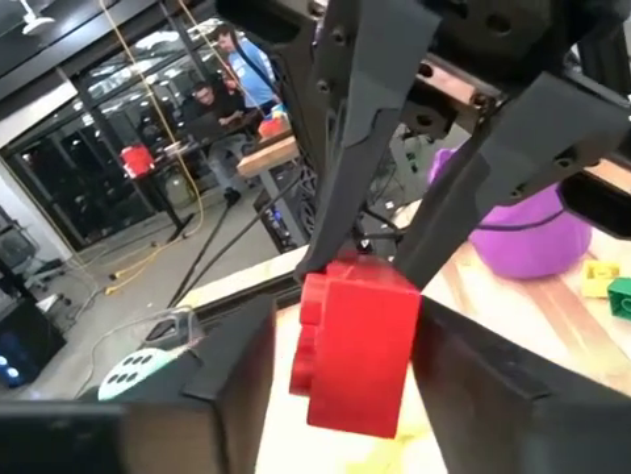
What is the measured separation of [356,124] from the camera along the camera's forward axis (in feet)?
0.38

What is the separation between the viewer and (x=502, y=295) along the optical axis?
466 mm

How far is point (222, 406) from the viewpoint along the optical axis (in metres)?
0.06

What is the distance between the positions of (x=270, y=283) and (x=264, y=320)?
62.9cm

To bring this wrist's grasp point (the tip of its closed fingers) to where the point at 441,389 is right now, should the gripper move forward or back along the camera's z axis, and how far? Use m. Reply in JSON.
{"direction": "back", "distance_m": 0.024}

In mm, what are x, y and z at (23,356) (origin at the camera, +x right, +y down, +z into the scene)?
(-2170, 883, 3072)

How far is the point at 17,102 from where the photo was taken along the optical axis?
15.334 feet

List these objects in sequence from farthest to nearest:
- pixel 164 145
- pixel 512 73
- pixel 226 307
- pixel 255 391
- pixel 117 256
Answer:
pixel 117 256 > pixel 164 145 > pixel 226 307 > pixel 512 73 > pixel 255 391

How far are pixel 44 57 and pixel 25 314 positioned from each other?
2.81 metres

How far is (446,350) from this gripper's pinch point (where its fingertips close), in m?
0.03

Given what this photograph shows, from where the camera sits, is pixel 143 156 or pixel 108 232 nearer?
pixel 143 156

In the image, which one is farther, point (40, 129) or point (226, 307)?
point (40, 129)

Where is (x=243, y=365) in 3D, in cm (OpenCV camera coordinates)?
(-1.2, 2.1, 7.0)

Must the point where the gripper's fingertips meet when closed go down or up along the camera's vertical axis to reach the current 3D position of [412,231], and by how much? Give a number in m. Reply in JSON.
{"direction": "up", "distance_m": 0.022}

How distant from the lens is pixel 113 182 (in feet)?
16.54

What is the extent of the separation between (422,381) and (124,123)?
5.28m

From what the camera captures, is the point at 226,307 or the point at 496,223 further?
the point at 226,307

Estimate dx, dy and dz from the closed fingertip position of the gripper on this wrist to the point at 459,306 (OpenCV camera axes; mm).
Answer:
(155, 58, 374)

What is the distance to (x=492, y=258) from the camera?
0.47 metres

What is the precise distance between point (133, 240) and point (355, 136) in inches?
215.68

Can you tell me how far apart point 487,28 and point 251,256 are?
303.7cm

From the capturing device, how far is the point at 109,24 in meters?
4.24

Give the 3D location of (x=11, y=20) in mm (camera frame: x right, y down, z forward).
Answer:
(-2990, -2124, 4092)

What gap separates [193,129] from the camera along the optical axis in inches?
160.32

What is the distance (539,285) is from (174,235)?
4.46 m

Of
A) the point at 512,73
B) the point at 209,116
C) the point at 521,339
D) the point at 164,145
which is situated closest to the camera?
the point at 512,73

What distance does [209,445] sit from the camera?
2.15 inches
